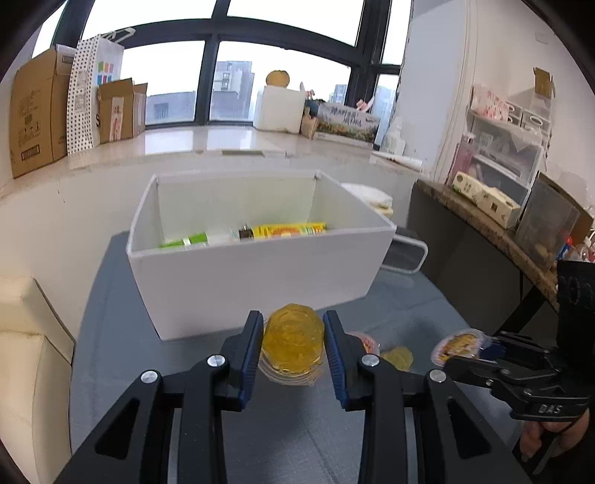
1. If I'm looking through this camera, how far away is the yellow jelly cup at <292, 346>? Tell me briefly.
It's about 4.5in away.
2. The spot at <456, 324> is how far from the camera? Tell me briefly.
Looks like 11.9in.
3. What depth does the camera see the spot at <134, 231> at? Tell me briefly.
The spot at <134, 231> sits about 6.6in away.
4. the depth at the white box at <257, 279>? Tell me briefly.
8.3in or so.
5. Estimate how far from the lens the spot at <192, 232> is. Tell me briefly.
14.4in from the camera.
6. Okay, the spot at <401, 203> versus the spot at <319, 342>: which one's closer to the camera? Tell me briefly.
The spot at <319, 342> is nearer the lens.
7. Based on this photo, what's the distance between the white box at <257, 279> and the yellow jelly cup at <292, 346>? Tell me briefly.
Estimated: 4.1in.
